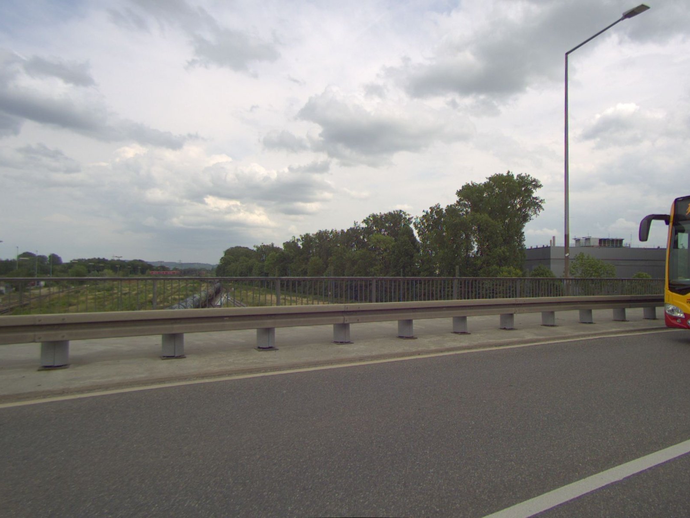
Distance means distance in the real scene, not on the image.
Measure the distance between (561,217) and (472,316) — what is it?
21.9 ft

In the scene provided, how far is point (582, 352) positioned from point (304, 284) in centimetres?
581

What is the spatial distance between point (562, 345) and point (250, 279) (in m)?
6.25

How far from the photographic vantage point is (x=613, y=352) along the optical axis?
6779 mm

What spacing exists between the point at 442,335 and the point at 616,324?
15.5 ft

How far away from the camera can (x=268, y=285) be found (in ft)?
31.0

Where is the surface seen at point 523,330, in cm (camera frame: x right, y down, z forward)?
(362, 138, 847)

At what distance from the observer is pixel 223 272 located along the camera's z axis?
29.3 feet

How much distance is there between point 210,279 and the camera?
8800 mm

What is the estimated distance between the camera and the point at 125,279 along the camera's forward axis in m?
8.05

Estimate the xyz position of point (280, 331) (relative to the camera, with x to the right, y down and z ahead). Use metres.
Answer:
(-1.13, 1.23, 7.51)

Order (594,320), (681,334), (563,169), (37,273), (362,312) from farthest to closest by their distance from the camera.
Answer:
(563,169)
(594,320)
(681,334)
(37,273)
(362,312)

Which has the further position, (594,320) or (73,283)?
(594,320)

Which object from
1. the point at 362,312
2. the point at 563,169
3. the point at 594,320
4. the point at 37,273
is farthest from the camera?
the point at 563,169

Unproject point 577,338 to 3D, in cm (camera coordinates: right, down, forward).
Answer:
(446, 146, 799)

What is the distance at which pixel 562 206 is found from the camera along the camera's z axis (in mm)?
14271

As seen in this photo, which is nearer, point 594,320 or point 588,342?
point 588,342

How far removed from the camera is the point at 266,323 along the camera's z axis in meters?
6.52

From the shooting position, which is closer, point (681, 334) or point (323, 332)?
point (323, 332)

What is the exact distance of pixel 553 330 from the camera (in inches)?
337

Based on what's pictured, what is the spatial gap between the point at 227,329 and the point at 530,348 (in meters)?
5.19

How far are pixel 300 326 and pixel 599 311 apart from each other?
28.3 feet

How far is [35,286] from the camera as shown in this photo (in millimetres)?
7357
